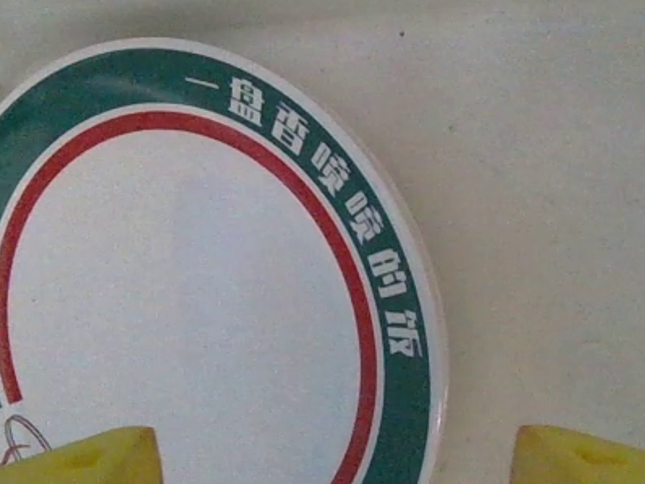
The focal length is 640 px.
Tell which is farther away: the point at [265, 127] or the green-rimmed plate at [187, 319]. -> The green-rimmed plate at [187, 319]
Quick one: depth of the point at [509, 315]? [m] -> Around 0.173 m
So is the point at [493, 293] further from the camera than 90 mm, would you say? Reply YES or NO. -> YES
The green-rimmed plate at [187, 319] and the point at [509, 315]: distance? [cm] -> Around 9.8 cm
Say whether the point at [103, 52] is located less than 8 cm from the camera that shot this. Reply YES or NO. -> NO
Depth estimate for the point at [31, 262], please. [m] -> Around 0.223 m
